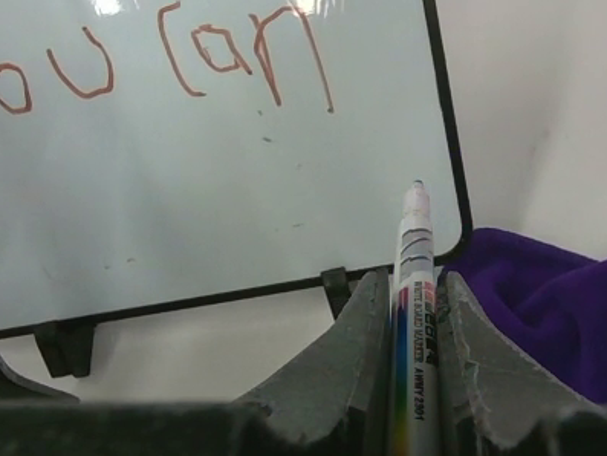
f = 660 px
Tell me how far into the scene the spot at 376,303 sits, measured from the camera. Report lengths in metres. 0.119 metres
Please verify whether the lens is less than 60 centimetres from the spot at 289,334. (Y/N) Y
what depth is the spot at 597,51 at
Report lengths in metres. 0.430 metres
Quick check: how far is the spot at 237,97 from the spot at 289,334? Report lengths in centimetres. 13.3 centimetres
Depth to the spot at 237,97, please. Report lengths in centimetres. 32.0 centimetres
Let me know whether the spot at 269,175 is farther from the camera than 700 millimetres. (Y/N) N
